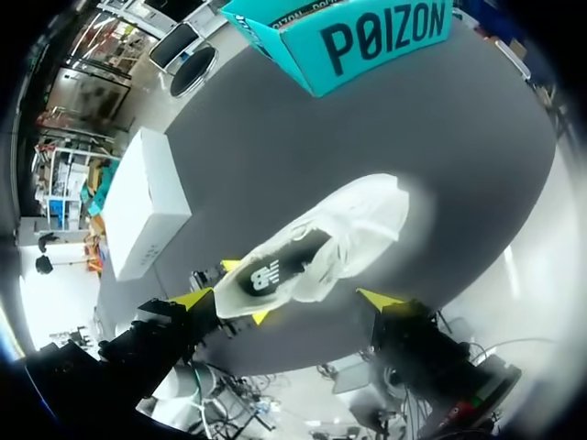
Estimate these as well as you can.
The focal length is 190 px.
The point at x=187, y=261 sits 15.8 inches from the camera.
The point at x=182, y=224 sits 15.7 inches from the camera.
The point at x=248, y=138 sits 13.2 inches from the camera.
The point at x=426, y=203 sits 8.8 inches from the camera.
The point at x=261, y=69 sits 12.9 inches from the camera.
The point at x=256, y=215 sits 12.9 inches from the camera.
